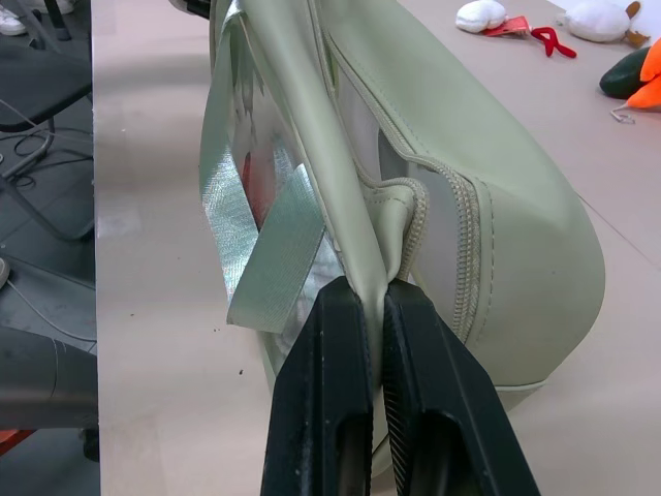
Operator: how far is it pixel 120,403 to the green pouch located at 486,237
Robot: I get 19.6 centimeters.
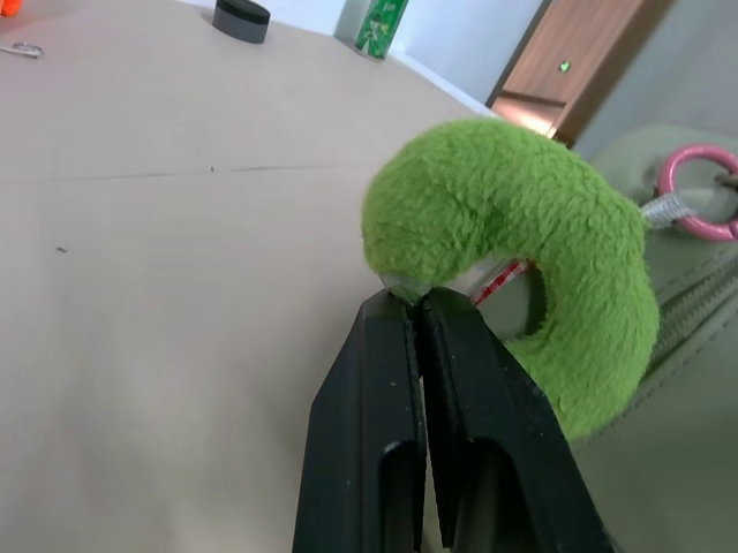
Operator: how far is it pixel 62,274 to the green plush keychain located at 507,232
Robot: I get 18.9 centimeters.
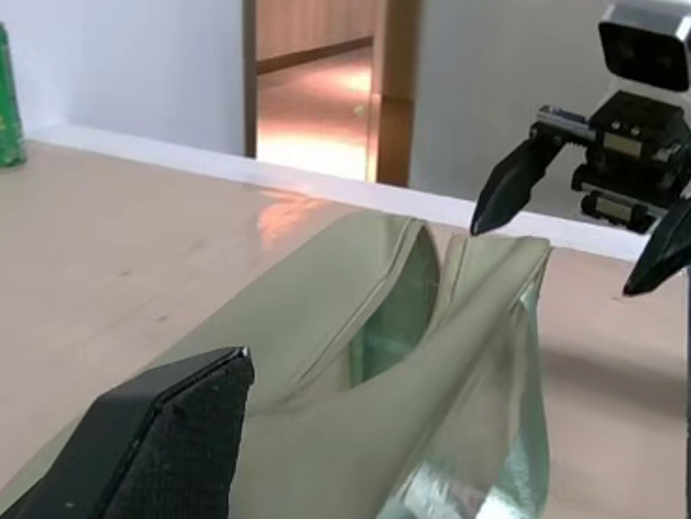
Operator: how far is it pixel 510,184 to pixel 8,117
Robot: I get 58.6 centimeters.
